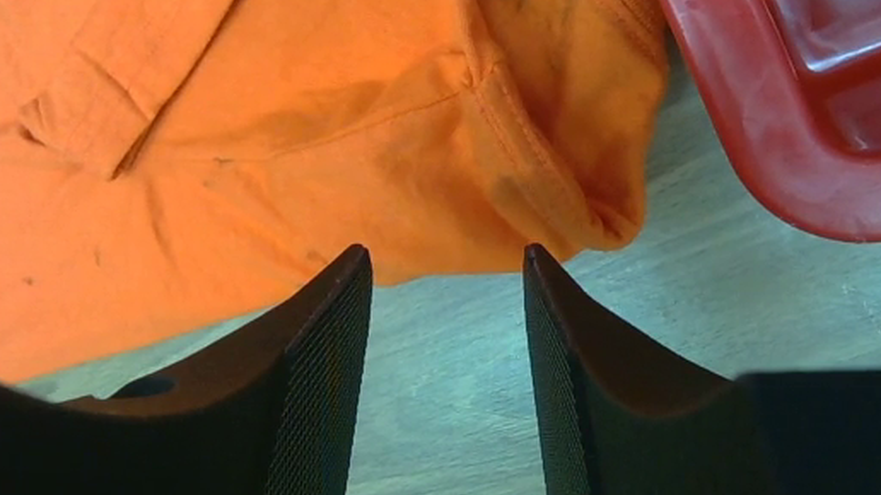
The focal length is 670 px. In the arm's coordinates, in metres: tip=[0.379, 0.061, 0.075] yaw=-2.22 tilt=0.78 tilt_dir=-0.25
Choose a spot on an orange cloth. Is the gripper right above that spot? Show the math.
Orange cloth: pixel (263, 14)
Going straight down, the gripper lands at: (500, 220)
Gap right in the picture ≈ -0.084 m
Gap up in the picture ≈ 0.059 m
Picture right, in the arm's axes = (cos(yaw), sin(yaw)) = (cos(-2.22), sin(-2.22)) = (-0.605, -0.797)
Picture up, in the arm's axes = (-sin(yaw), cos(yaw)) = (0.797, -0.605)
Move = gap right × picture right + gap up × picture up = -0.084 × (-0.605, -0.797) + 0.059 × (0.797, -0.605) = (0.098, 0.031) m
Goal = tip + move = (0.379, 0.061) + (0.098, 0.031) = (0.477, 0.092) m
Length of the move = √(0.098² + 0.031²) = 0.103 m
Lined up (within 0.02 m)? 0.103 ≥ 0.02, so no
